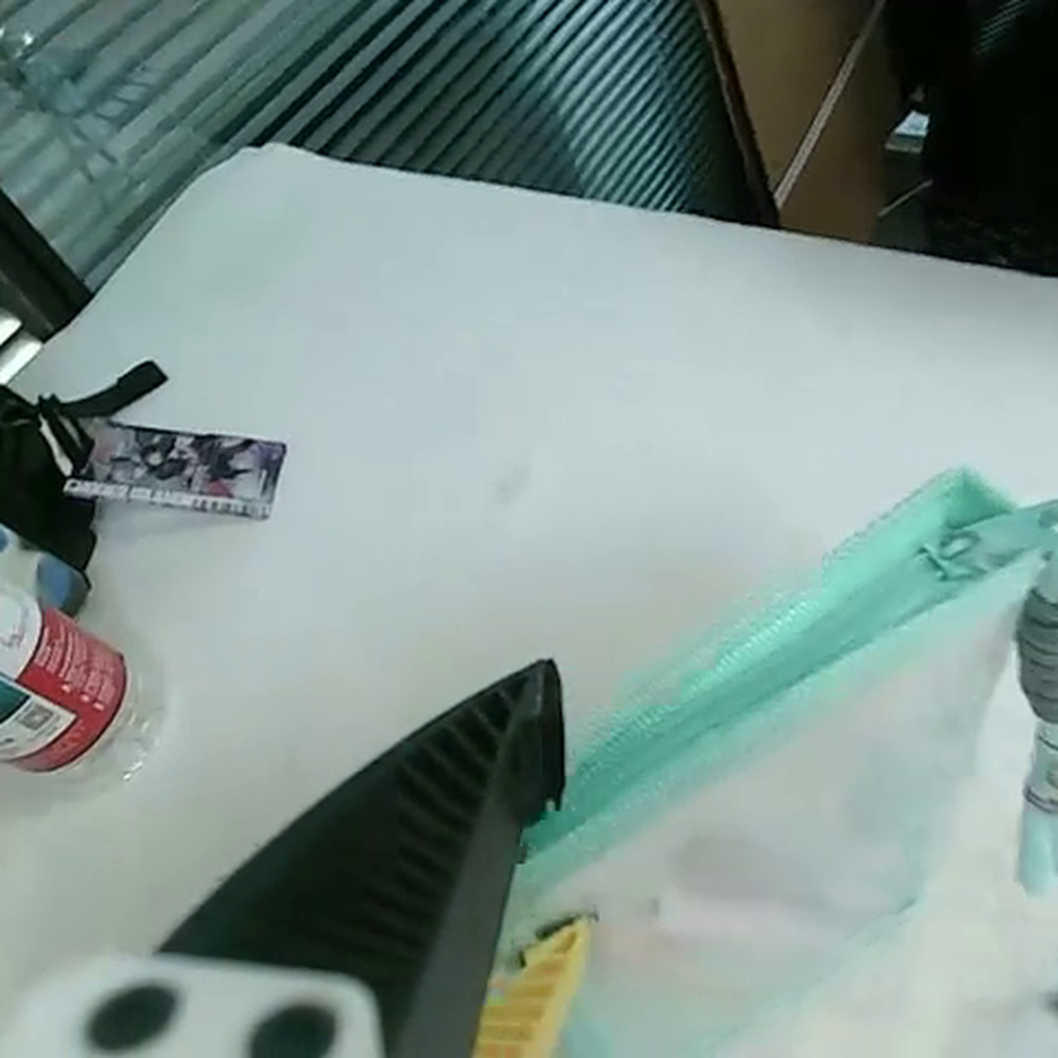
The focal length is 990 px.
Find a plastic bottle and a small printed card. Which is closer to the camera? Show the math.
Plastic bottle: at (5, 662), depth ≈ 38.4 cm
Small printed card: at (170, 468), depth ≈ 54.4 cm
Compare the depths: 38.4 < 54.4
Closer to the camera: plastic bottle
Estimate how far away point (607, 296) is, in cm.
55.9
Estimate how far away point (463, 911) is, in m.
0.10
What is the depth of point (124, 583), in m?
0.52
